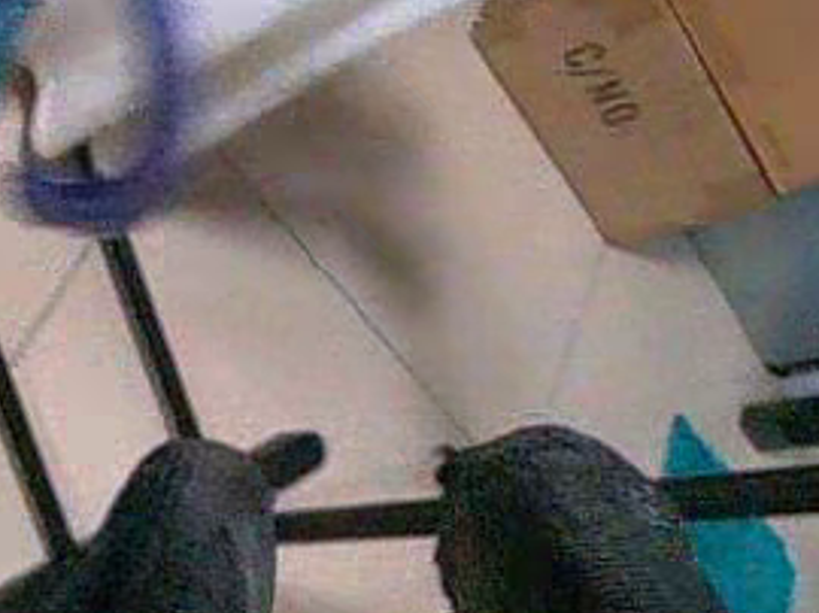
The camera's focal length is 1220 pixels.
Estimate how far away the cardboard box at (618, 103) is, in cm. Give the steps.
True size ≈ 19.0 cm
Opposite edges: (544, 144), (699, 60)
Size in the image = √((699 - 544)² + (144 - 60)²) = 176 px
Distance from the camera = focal length · true size / size in the image = 1220 · 19.0 / 176 = 131.7 cm
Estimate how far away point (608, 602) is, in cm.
7.1
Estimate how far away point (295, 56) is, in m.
0.67
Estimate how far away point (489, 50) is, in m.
1.28
